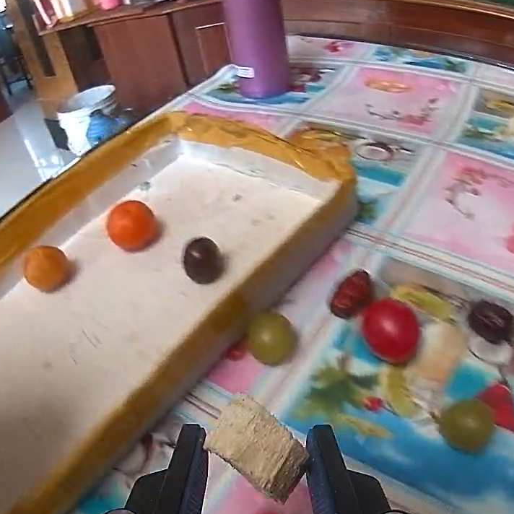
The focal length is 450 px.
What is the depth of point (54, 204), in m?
0.307
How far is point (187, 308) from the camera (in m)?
0.261
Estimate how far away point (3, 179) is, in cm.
222.8
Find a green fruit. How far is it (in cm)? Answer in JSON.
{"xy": [468, 421], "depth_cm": 17.2}
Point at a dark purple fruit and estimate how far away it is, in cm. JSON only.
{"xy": [203, 266], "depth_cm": 26.2}
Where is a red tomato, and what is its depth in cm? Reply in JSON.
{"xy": [388, 320], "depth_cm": 20.5}
